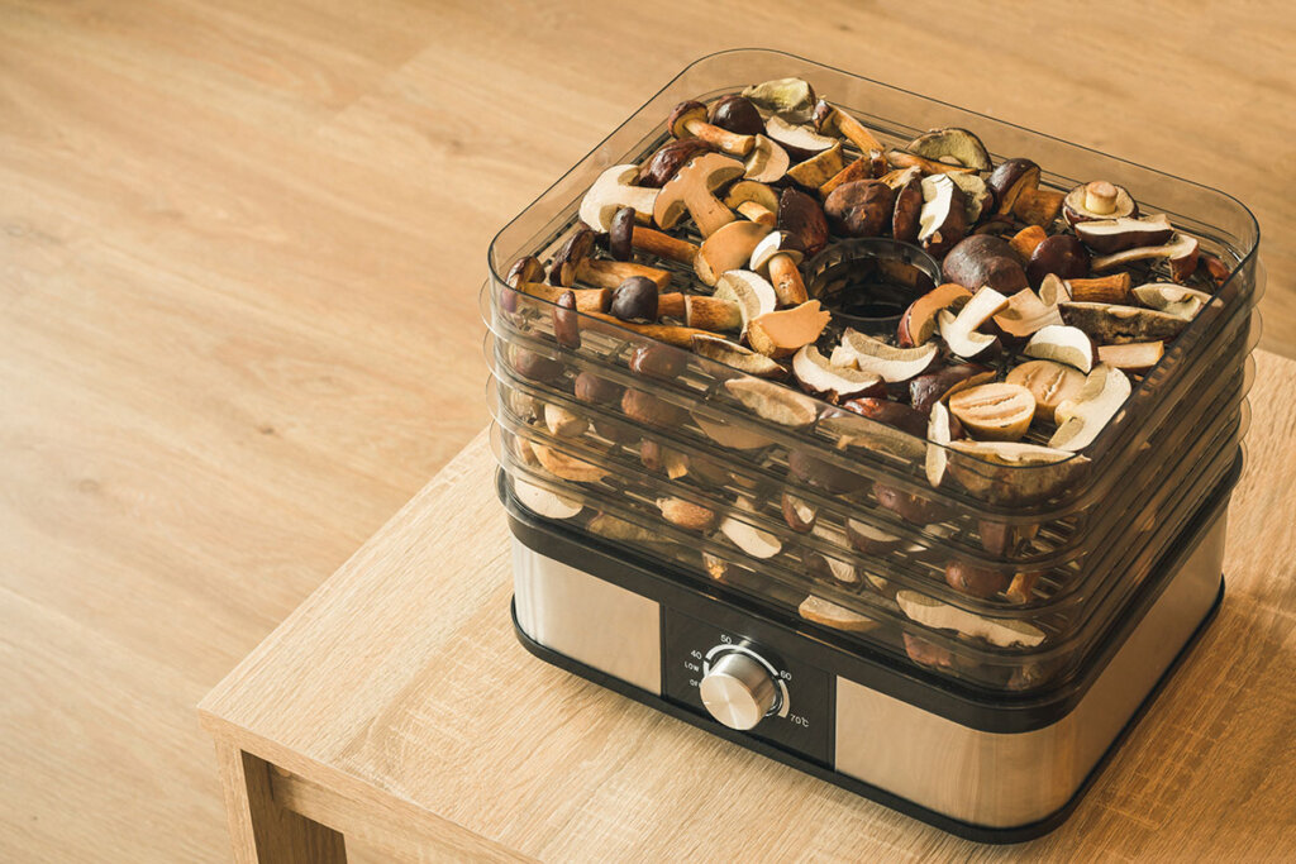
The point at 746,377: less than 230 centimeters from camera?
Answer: yes
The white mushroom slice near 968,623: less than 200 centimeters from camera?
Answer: yes
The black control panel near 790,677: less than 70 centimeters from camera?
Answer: no
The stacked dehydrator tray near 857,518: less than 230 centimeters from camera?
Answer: yes
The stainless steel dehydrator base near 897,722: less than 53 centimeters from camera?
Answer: no
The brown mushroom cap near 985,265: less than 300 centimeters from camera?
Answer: yes
